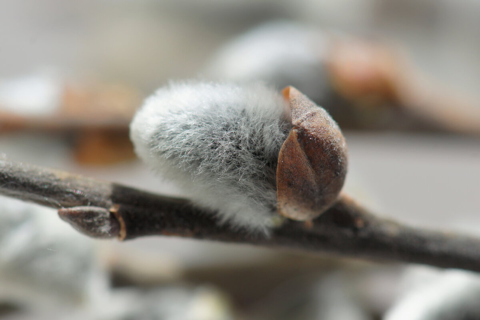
what depth is the pointed brown husk @ x=310, y=160 at
About 0.041 metres.

Distance of the fuzzy white catkin @ x=216, y=146 from the lens?
0.042 metres from the camera.

Tell me how far it is between the fuzzy white catkin @ x=216, y=146 and the pointed brown husk @ x=310, y=160.
Approximately 0.006 metres.

How much distance separates the camera from pixel x=9, y=233?
Maybe 0.055 metres.

Looking at this photo, what's the depth of pixel x=208, y=111?
I'd estimate 0.042 metres.

Depth of pixel x=284, y=237 from the viewer?
About 0.048 metres.

Depth of pixel x=195, y=109 from the viewer?
Roughly 0.042 metres from the viewpoint.

